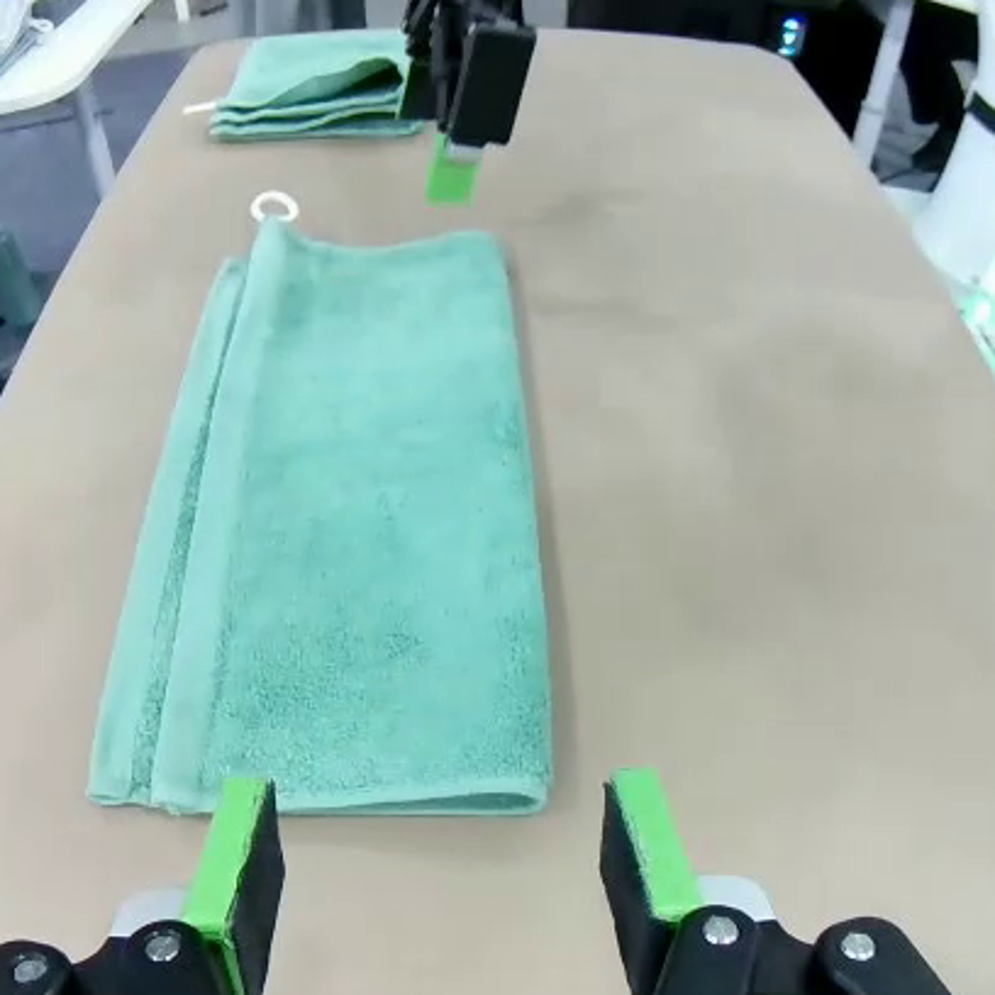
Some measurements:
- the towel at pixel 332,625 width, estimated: 0.185 meters
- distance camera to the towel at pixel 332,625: 0.369 meters
